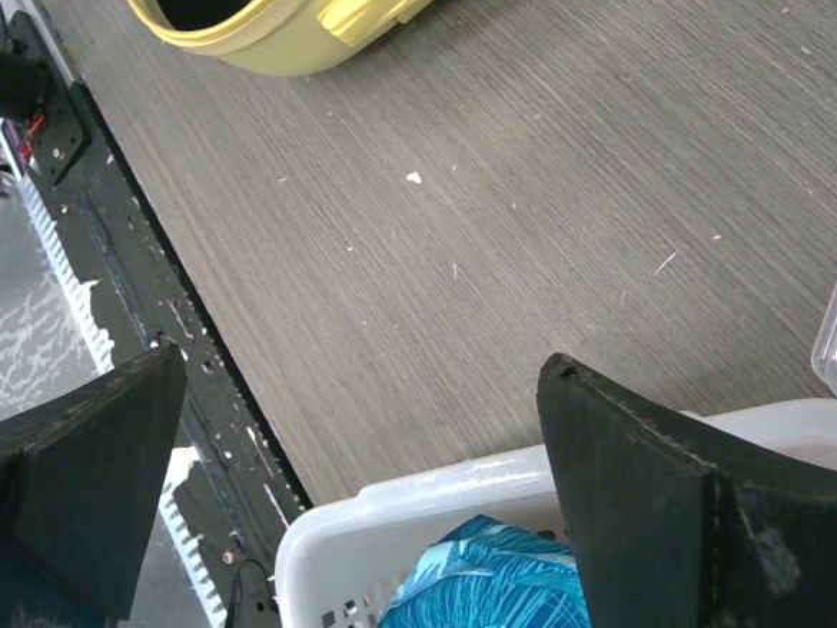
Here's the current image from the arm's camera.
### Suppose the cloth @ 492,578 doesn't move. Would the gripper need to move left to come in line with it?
nope

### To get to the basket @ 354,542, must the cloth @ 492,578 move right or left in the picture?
left

